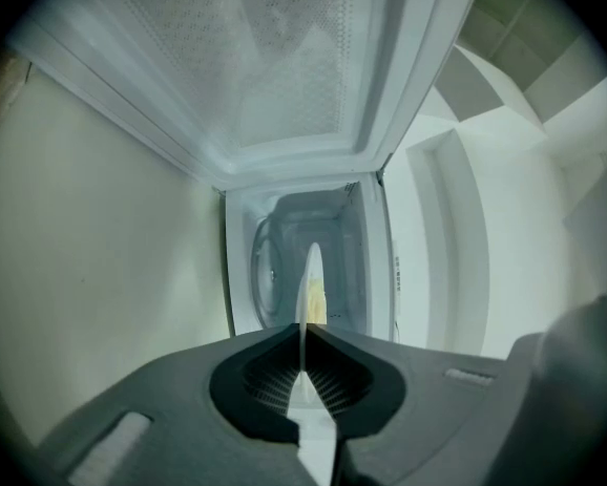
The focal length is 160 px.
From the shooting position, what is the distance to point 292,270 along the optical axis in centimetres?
47.0

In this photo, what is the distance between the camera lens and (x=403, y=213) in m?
0.538

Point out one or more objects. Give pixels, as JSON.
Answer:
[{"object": "plate", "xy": [311, 279]}]

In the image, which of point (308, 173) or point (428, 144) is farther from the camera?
point (428, 144)

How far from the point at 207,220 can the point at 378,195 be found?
252 mm

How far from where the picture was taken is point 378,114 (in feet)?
0.352

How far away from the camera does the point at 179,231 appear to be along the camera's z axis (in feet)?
0.530

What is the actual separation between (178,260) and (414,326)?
740 mm

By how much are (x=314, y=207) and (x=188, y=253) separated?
0.312 metres

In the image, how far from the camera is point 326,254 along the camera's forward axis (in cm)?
46.9

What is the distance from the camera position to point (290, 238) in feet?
1.580

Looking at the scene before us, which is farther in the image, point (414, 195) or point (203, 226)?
point (414, 195)

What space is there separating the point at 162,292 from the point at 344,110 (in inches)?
9.81

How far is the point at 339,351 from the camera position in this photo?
7.0 centimetres

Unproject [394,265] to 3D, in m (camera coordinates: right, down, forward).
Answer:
(0.129, 0.031, 0.204)

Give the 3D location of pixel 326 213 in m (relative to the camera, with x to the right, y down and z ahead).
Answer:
(0.063, -0.083, 0.439)

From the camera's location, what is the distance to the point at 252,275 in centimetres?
24.3

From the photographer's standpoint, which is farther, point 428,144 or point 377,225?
point 428,144
